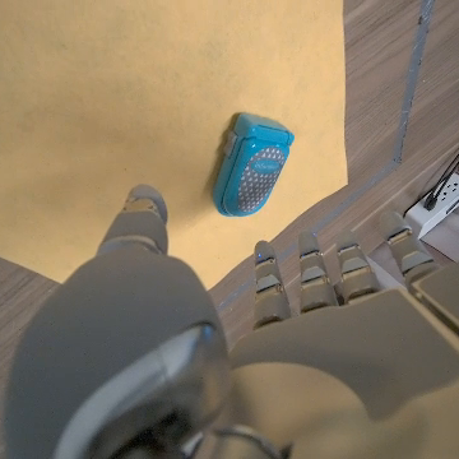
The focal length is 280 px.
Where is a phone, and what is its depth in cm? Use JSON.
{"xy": [253, 162], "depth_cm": 24.1}
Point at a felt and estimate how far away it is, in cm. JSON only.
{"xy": [42, 140], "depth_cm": 16.9}
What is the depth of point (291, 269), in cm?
47.0
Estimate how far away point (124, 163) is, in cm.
20.6
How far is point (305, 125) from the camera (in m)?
0.282
